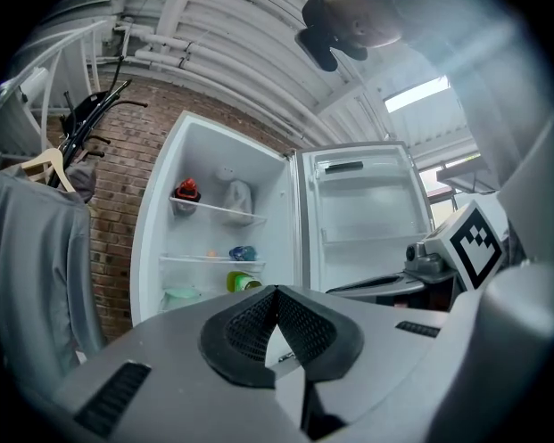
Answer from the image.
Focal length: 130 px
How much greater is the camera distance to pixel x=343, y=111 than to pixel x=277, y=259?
979 mm
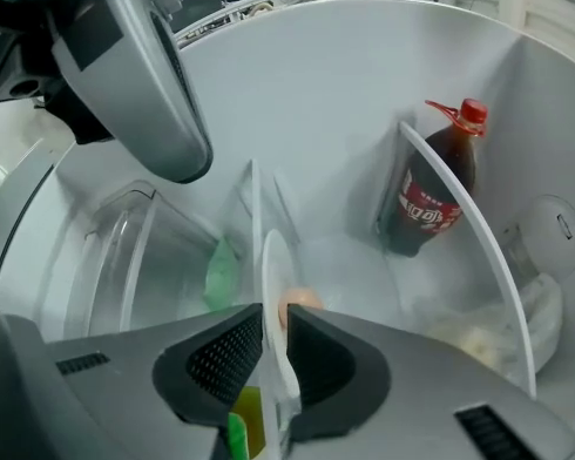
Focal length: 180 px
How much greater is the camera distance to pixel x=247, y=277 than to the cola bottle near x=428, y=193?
242 mm
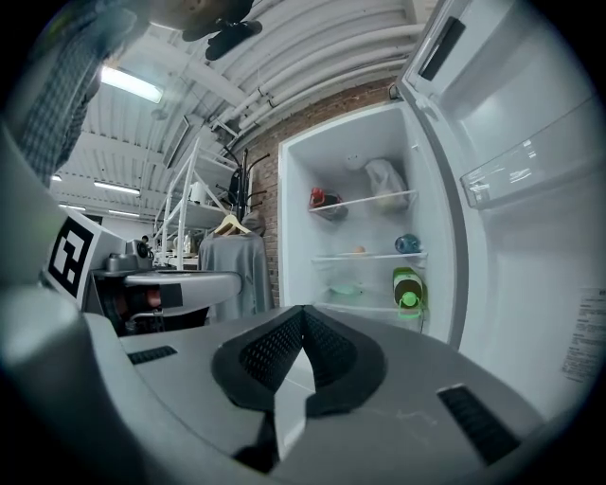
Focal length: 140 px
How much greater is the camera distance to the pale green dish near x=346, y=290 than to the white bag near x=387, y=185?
112 mm
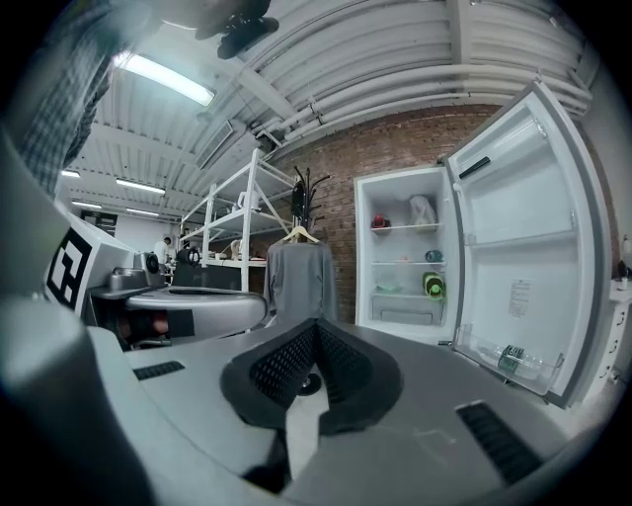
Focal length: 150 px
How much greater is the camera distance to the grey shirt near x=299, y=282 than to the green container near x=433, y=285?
321 mm
